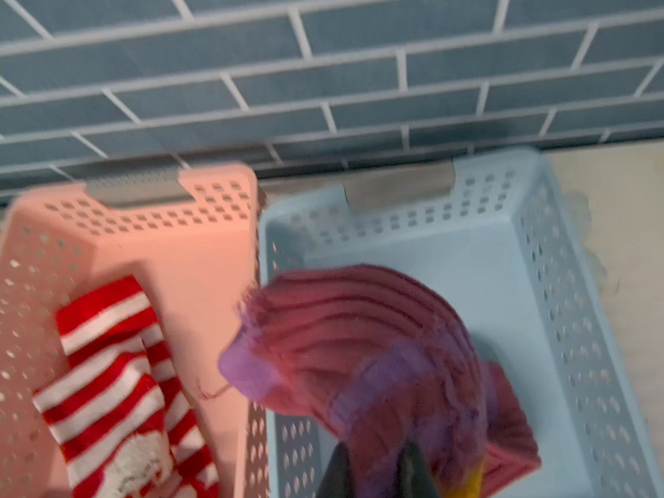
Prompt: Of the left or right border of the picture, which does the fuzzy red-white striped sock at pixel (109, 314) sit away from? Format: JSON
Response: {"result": "right"}

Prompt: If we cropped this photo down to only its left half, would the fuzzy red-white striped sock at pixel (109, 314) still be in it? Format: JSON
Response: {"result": "yes"}

